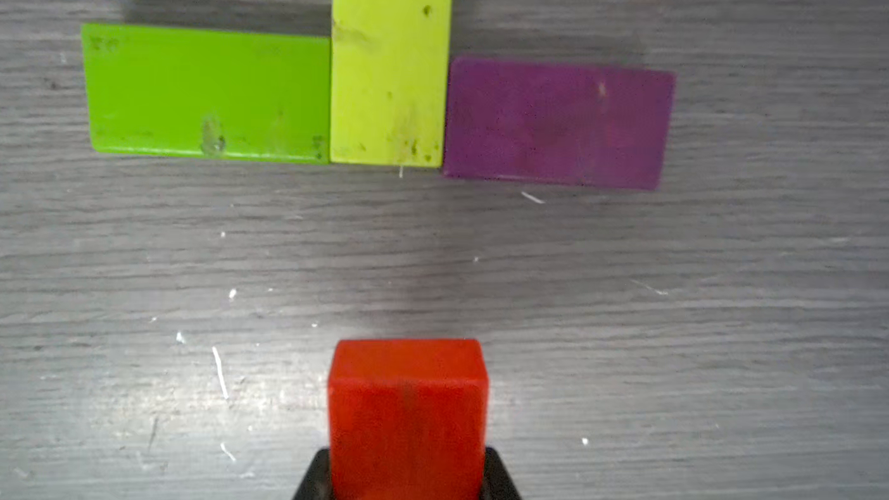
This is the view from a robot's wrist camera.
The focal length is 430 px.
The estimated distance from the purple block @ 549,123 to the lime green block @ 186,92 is 9 cm.
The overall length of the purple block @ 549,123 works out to 6 cm.
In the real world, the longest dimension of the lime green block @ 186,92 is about 6 cm.
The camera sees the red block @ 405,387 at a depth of 7 cm.
